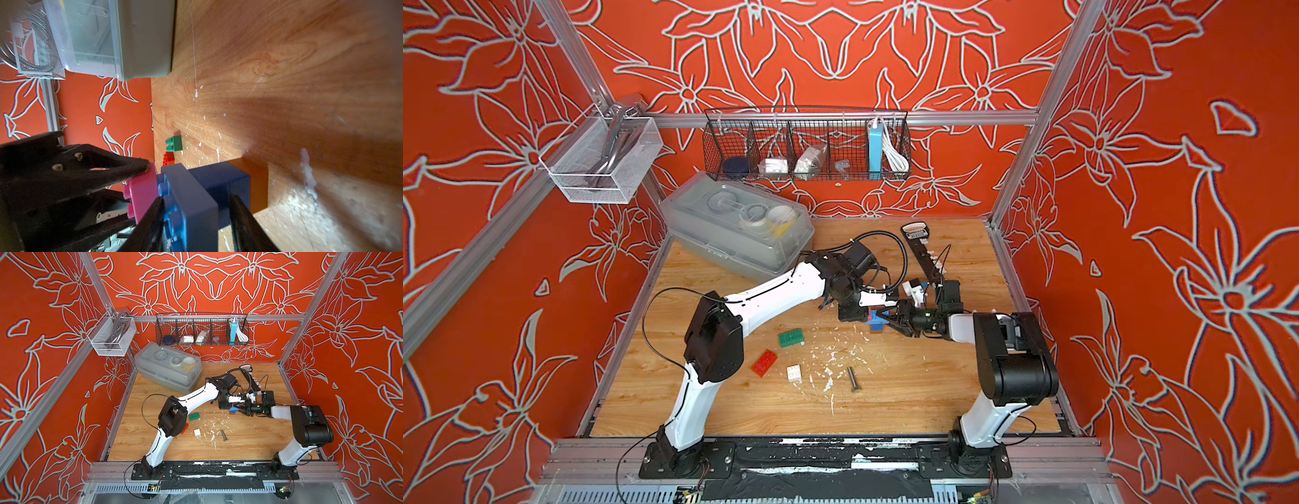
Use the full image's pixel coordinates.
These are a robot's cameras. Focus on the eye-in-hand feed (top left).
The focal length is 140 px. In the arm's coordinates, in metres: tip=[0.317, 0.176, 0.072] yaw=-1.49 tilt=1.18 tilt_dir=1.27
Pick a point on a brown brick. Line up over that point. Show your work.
Brown brick: at (258, 185)
Where the gripper would land: (247, 189)
Gap right in the image ≈ 0.004 m
Gap up in the image ≈ 0.004 m
Image right, in the arm's axes = (cos(yaw), sin(yaw)) = (cos(-1.49), sin(-1.49)) = (0.081, -0.997)
Image up, in the arm's axes = (-sin(yaw), cos(yaw)) = (0.997, 0.081)
Move = gap right × image right + gap up × image up = 0.004 × (0.081, -0.997) + 0.004 × (0.997, 0.081) = (0.004, -0.004) m
Target = tip + move = (0.317, 0.176) + (0.004, -0.004) = (0.321, 0.172) m
Distance to move = √(0.004² + (-0.004)²) = 0.006 m
Lined up before the move (within 0.02 m)? 0.006 < 0.02, so yes
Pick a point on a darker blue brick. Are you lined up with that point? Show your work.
Darker blue brick: at (219, 181)
Where the gripper would land: (247, 189)
Gap right in the image ≈ 0.001 m
Gap up in the image ≈ 0.012 m
Image right, in the arm's axes = (cos(yaw), sin(yaw)) = (cos(-1.49), sin(-1.49)) = (0.081, -0.997)
Image up, in the arm's axes = (-sin(yaw), cos(yaw)) = (0.997, 0.081)
Move = gap right × image right + gap up × image up = 0.001 × (0.081, -0.997) + 0.012 × (0.997, 0.081) = (0.012, 0.000) m
Target = tip + move = (0.317, 0.176) + (0.012, 0.000) = (0.329, 0.176) m
Distance to move = √(0.012² + 0.000²) = 0.012 m
Lined up (within 0.02 m)? 0.012 < 0.02, so yes
